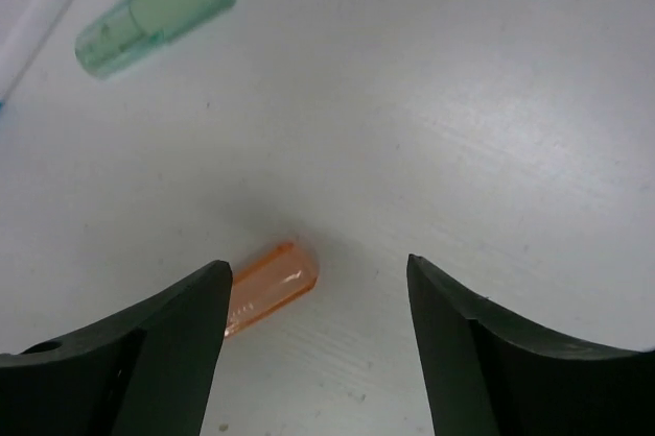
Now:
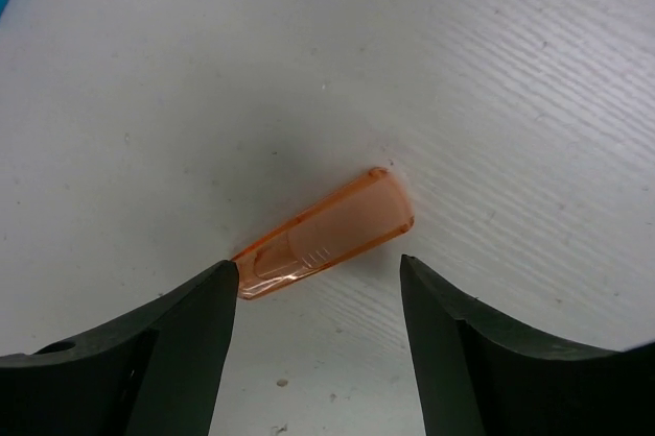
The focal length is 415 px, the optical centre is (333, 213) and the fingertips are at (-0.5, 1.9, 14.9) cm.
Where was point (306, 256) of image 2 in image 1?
[234, 314]
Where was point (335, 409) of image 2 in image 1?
out of view
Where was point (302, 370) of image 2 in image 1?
[240, 414]
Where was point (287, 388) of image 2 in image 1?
[228, 432]
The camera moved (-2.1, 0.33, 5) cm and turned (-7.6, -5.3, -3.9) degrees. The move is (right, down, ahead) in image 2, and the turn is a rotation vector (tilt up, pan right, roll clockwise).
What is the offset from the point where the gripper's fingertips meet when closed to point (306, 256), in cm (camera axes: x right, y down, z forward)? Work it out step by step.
Match in image 1: (234, 314)
Lens distortion: small
Without the rotation = (234, 314) rotated by (7.6, 5.3, 3.9) degrees = (271, 251)
Shift in x = 271 - 306 = -35 px
Pixels from centre = 271 - 333 = -62 px
Depth = (focal length * move right - pixels from centre * move ahead) / shift = (415 * (-2.1) - (-62) * 5) / (-35) = (-871.5 - (-310)) / (-35) = -561.5 / (-35) = 16.0 cm
Right of the camera = (x - centre x) * depth / focal length = (306 - 333) * 16.0 / 415 = -1.0 cm
Down from the camera = (y - centre y) * depth / focal length = (256 - 213) * 16.0 / 415 = 1.7 cm
From the fingertips = (right, down, depth) - fingertips = (-1.0, 1.7, 16.0) - (-0.5, 1.9, 14.9) = (-0.5, -0.2, 1.1) cm
If I closed now, would that point be between the fingertips? maybe
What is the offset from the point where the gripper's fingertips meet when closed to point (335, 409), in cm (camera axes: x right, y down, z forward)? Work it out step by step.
Match in image 1: out of view, so can't triangulate
Estimated depth ≈ 19.1 cm
Right of the camera = (x - centre x) * depth / focal length = (335 - 333) * 19.1 / 415 = 0.1 cm
Down from the camera = (y - centre y) * depth / focal length = (409 - 213) * 19.1 / 415 = 9.0 cm
From the fingertips = (right, down, depth) - fingertips = (0.1, 9.0, 19.1) - (-0.5, 1.9, 14.9) = (0.6, 7.1, 4.2) cm
If I closed now, would that point be between the fingertips? no
